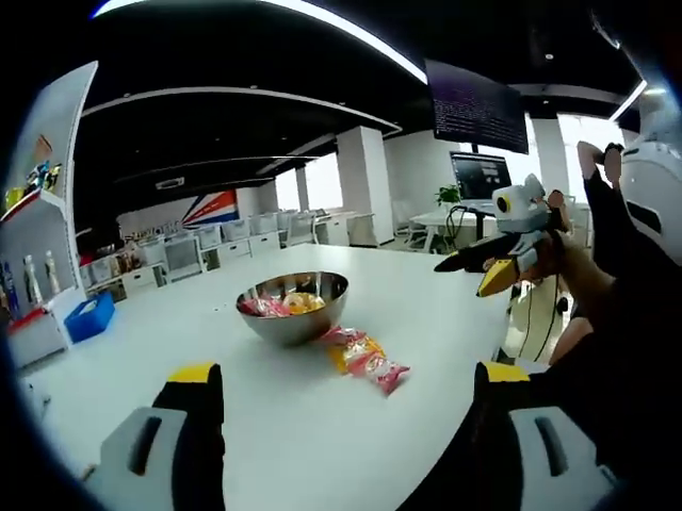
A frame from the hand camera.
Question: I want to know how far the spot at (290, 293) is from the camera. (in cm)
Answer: 40.2 centimetres or so.

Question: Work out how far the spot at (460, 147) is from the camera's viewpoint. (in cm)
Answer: The depth is 381.1 centimetres.

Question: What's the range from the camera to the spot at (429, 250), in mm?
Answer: 2405 millimetres or so.

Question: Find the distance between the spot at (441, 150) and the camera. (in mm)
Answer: Roughly 4133 millimetres from the viewpoint.

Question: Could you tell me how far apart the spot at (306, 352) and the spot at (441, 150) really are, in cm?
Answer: That's roughly 498.0 centimetres.

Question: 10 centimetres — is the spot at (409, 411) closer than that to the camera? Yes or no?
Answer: no

